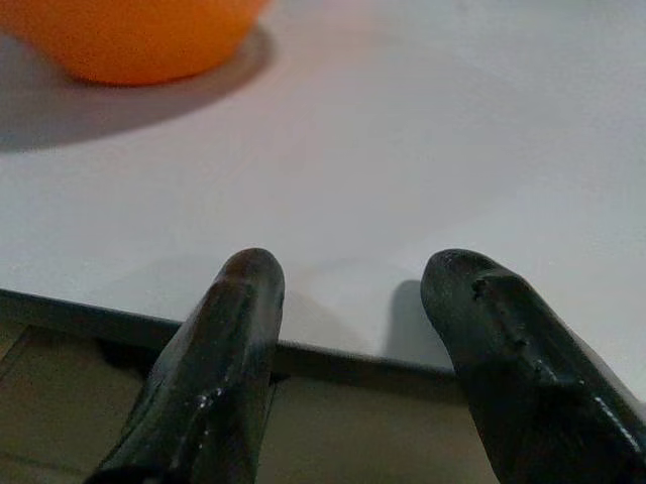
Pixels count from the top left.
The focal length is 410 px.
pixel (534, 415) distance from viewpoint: 6.0 cm
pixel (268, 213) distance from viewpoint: 13.3 cm
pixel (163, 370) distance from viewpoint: 6.1 cm
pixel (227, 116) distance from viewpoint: 17.7 cm
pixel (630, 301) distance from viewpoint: 10.9 cm
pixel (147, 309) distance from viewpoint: 10.9 cm
